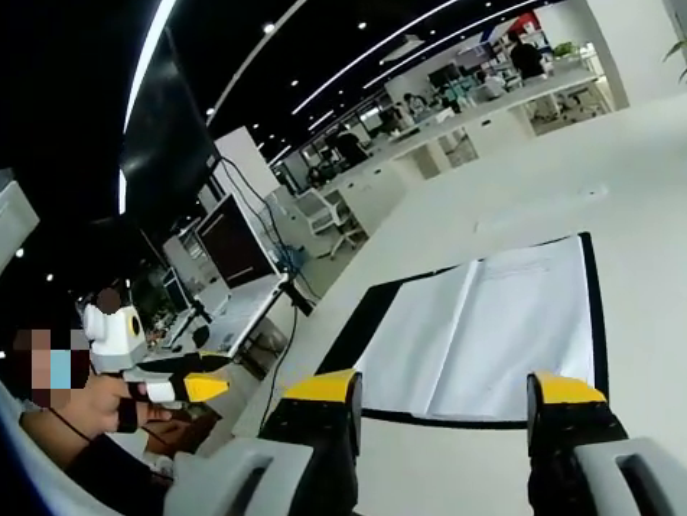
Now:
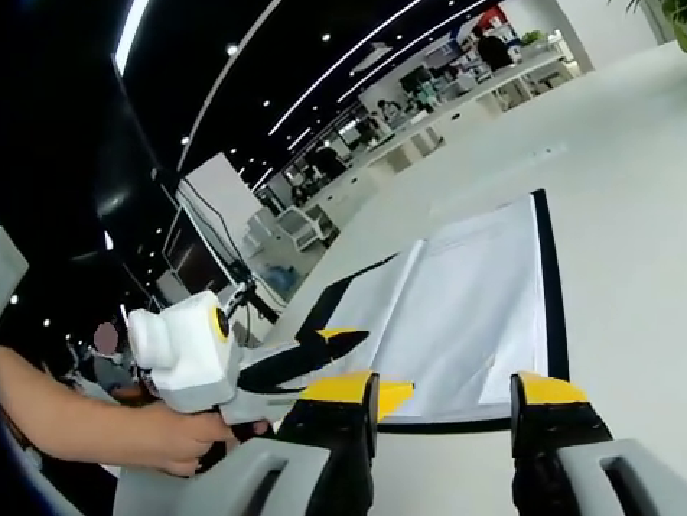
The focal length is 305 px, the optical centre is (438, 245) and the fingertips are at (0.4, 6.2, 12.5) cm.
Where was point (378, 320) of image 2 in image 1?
[442, 331]
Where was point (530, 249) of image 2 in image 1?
[580, 286]
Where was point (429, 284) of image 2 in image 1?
[491, 304]
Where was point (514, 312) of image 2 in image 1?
[571, 339]
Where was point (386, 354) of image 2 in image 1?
[455, 364]
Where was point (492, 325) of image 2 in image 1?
[554, 347]
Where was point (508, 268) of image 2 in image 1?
[564, 300]
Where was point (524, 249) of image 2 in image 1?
[576, 285]
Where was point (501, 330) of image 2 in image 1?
[561, 351]
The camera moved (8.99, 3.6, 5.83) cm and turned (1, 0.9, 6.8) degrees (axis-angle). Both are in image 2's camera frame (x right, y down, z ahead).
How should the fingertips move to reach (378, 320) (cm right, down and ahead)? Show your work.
In image 1: (442, 331)
Lens distortion: small
Corrected for the turn = (442, 331) rotated by (-1, -0.9, -6.8) degrees = (448, 336)
Parallax in x = 448 - 378 = 70 px
Pixels from centre = 448 - 438 = 10 px
Depth = (focal length × move right - pixels from centre × move ahead) / parallax = (305 × 8.99 - 10 × 5.83) / 70 = (2741.95 - 58.3) / 70 = 2683.65 / 70 = 38.3 cm
Right of the camera ≈ -7.7 cm
Down from the camera ≈ 9.7 cm
From the fingertips = (right, down, depth) - fingertips = (-7.7, 9.7, 38.3) - (0.4, 6.2, 12.5) = (-8.1, 3.5, 25.8) cm
Between the fingers? no
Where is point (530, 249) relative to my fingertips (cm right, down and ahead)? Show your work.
In image 1: (580, 286)
Lens distortion: too large to triangulate
Depth by eye ≈ 30.9 cm
Right of the camera ≈ 9.6 cm
Down from the camera ≈ 0.4 cm
From the fingertips = (right, down, depth) - fingertips = (9.6, 0.4, 30.9) - (0.4, 6.2, 12.5) = (9.2, -5.8, 18.4) cm
Between the fingers? no
